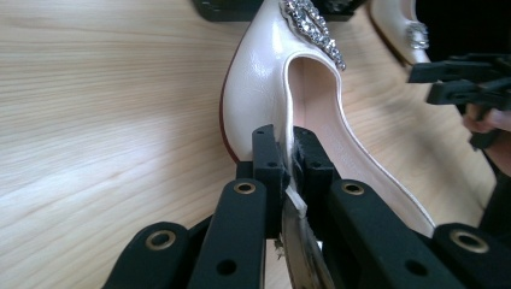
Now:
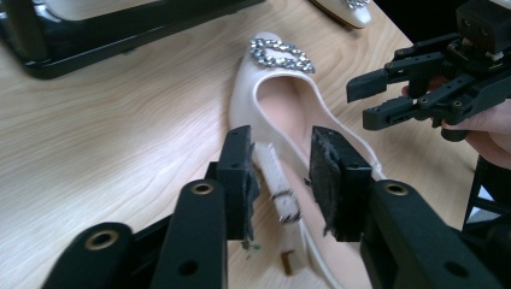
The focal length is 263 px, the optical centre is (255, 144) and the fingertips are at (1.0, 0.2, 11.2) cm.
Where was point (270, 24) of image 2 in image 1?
[348, 40]
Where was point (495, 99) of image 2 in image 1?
out of view
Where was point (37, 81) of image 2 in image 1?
[203, 19]
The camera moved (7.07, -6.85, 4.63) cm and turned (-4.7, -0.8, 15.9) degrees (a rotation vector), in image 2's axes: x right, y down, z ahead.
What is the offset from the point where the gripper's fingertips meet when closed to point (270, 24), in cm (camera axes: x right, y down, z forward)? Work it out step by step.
Match in image 1: (348, 40)
Lens distortion: small
Corrected for the turn = (348, 40) rotated by (4.7, 0.8, -15.9) degrees = (319, -10)
Disparity in x = 319 - 270 = 49 px
Pixels from centre = 319 - 255 = 64 px
Depth = (focal length * move right - pixels from centre * move ahead) / disparity = (263 * 7.07 - 64 * 4.63) / 49 = (1859.41 - 296.32) / 49 = 1563.09 / 49 = 31.9 cm
Right of the camera = (x - centre x) * depth / focal length = (270 - 255) * 31.9 / 263 = 1.8 cm
Down from the camera = (y - centre y) * depth / focal length = (24 - 144) * 31.9 / 263 = -14.6 cm
Offset = (right, down, depth) - fingertips = (1.8, -14.6, 31.9) - (1.0, 0.2, 11.2) = (0.8, -14.8, 20.7) cm
Would the fingertips close on that exact spot? no
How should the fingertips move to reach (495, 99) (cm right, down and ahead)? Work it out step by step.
Match in image 1: out of view, so can't triangulate
Estimated depth ~ 20.5 cm
Right of the camera ~ 19.0 cm
Down from the camera ~ -3.6 cm
Offset = (right, down, depth) - fingertips = (19.0, -3.6, 20.5) - (1.0, 0.2, 11.2) = (18.0, -3.8, 9.3) cm
Would the fingertips close on that exact spot? no
